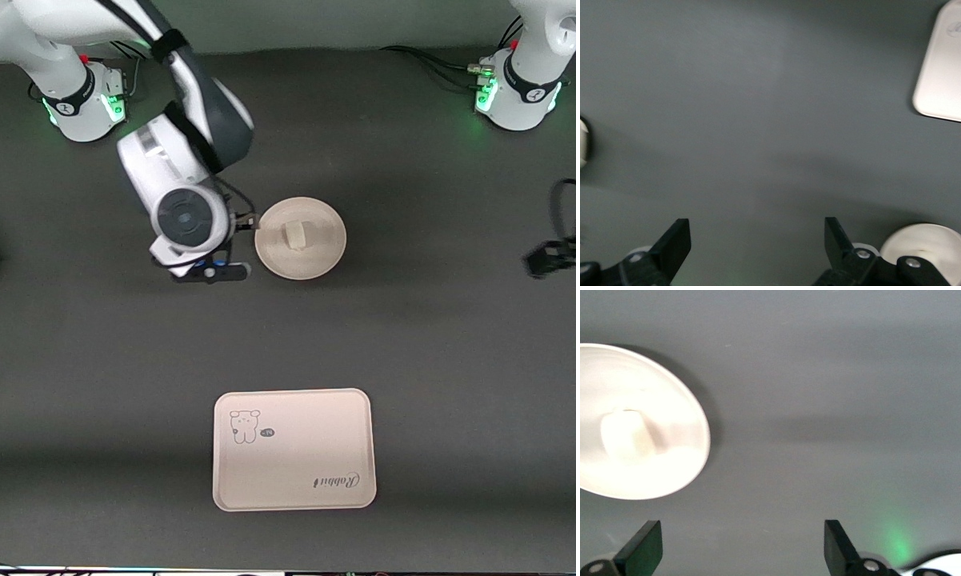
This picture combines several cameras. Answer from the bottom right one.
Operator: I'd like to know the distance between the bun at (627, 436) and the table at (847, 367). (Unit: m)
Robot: Straight line: 0.24 m.
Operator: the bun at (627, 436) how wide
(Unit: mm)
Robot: Approximately 49 mm.
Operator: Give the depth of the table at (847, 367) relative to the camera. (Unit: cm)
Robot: 30 cm, roughly.
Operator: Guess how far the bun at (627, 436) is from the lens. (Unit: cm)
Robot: Its depth is about 29 cm.
